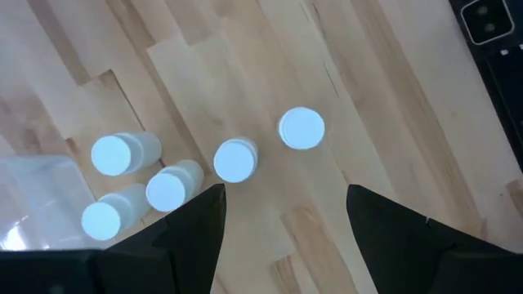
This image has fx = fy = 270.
The physical width of the round cap seen at 302,125 comes out to 4 cm.
The depth of the round cap seen at 302,125 is 23 cm.
